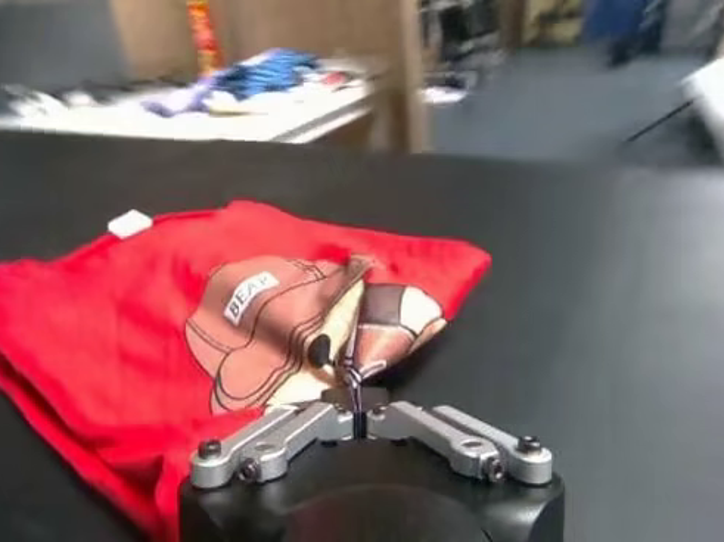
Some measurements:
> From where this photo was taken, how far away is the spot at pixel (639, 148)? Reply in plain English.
231.1 cm from the camera.
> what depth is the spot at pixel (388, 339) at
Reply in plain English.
Looks like 24.2 cm.
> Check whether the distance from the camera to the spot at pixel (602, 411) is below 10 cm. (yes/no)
No
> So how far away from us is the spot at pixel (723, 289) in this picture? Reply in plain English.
Depth: 24.4 cm.
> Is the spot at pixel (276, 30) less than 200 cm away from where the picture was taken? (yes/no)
Yes
